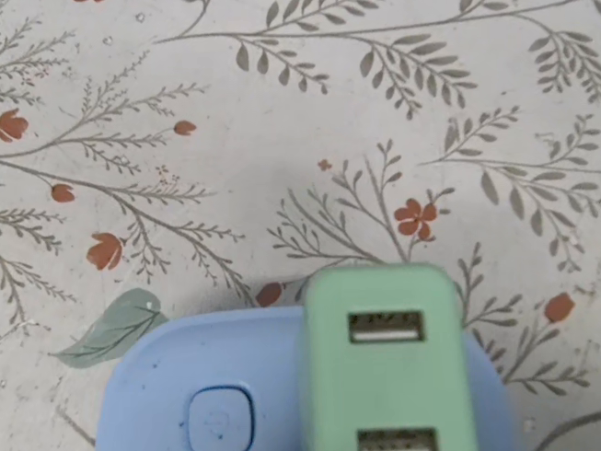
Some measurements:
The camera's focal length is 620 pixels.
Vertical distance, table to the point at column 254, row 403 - 1.6 in.
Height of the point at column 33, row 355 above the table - 0.0 in.
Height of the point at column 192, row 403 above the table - 1.5 in.
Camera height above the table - 6.9 in.
